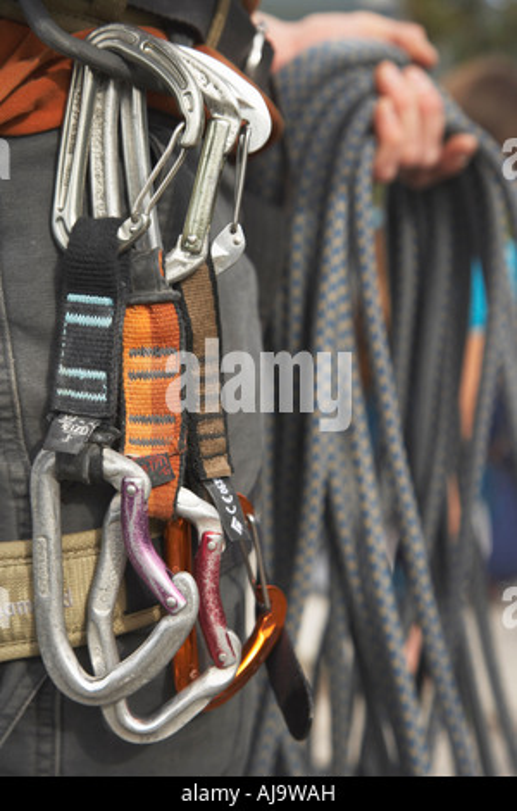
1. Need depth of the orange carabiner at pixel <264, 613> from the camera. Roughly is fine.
53 cm
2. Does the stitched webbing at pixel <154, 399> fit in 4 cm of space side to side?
Yes
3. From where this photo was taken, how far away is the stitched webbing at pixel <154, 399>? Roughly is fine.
47 cm
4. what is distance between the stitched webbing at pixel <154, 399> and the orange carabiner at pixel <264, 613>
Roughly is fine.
11 cm
